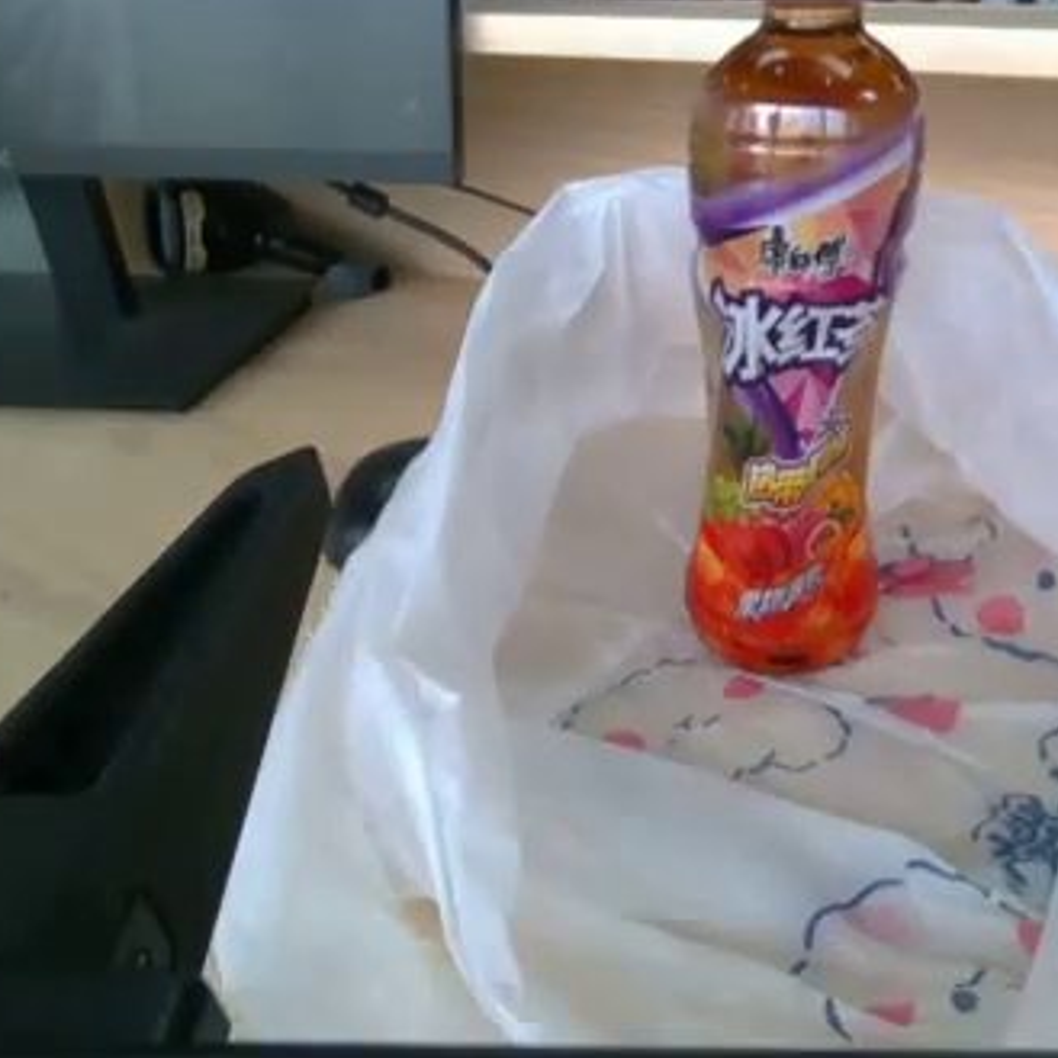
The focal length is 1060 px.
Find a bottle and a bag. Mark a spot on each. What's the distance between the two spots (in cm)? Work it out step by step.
Bottle: pixel (792, 326), depth ≈ 28.9 cm
Bag: pixel (577, 876), depth ≈ 26.4 cm
Gap in the image plane ≈ 15.2 cm
Depth gap = 28.9 - 26.4 = 2.5 cm
Straight-line distance = √(gap in the image plane² + depth gap²) = √(15.2² + 2.5²) = 15.4 cm
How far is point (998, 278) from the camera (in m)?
0.355
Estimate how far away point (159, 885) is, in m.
0.080
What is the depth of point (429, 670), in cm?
27.4
